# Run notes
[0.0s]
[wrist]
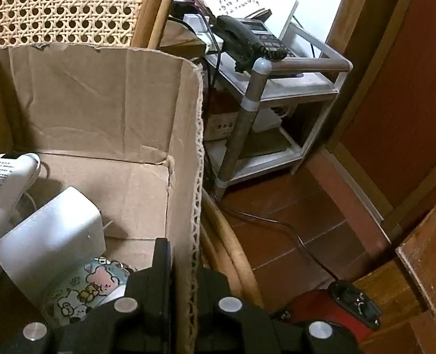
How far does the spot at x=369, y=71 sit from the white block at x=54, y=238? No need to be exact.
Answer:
0.99 m.
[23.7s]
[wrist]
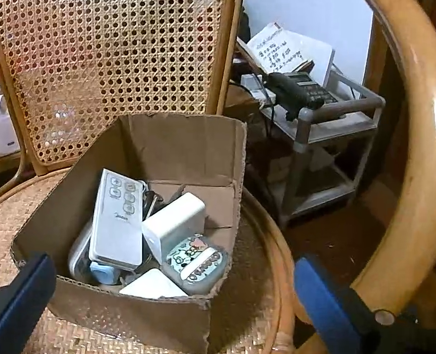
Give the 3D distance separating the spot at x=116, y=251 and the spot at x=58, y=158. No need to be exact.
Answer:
0.27 m.
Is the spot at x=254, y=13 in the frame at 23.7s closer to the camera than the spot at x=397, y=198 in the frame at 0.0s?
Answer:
No.
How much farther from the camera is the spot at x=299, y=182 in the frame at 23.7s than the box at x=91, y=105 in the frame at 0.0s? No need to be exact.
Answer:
0.58 m.
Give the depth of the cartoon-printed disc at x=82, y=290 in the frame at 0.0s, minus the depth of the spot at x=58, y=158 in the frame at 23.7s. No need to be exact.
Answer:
-0.30 m.
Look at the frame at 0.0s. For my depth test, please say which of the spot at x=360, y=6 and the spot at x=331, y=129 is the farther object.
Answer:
The spot at x=331, y=129.
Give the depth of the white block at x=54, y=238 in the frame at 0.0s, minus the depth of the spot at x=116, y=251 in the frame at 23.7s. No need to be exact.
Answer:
-0.12 m.
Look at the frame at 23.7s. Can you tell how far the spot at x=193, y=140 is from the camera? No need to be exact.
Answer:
0.36 m.
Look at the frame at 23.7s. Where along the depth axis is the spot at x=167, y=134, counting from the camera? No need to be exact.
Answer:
0.36 m.
